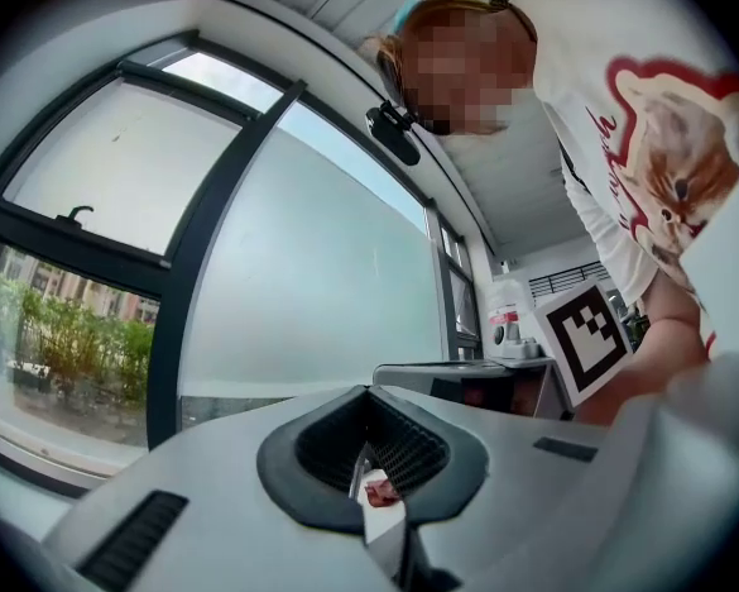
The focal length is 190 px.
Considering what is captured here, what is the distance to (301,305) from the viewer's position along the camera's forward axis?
0.761 m

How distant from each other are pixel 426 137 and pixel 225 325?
2106 mm

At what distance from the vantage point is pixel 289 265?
76.0cm

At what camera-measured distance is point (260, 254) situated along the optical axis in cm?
67.7

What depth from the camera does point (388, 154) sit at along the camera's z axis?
1557 millimetres

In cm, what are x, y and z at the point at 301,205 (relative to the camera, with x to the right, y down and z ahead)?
(-33.6, -44.5, 85.5)

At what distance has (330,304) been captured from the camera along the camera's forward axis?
0.866 meters

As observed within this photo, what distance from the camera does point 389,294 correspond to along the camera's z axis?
47.18 inches

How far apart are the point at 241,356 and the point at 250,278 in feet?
0.907

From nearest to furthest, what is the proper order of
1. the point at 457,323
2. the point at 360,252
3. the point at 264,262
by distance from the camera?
the point at 264,262
the point at 360,252
the point at 457,323

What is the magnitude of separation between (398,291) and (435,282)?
628 mm

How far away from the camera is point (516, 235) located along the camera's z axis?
123.72 inches

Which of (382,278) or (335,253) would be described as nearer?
(335,253)

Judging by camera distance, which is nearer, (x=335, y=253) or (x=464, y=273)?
(x=335, y=253)

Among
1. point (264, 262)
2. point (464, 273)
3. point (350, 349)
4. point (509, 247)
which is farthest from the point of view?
point (509, 247)

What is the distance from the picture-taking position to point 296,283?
2.505ft

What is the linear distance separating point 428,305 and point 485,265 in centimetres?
156.2

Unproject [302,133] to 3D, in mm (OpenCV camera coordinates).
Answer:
(-422, -1027, 944)

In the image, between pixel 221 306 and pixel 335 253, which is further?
pixel 335 253

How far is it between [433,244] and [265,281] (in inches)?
66.87

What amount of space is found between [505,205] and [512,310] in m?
2.483

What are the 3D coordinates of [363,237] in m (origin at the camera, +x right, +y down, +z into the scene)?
(-0.038, -0.360, 1.133)

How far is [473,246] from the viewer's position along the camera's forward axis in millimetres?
2667
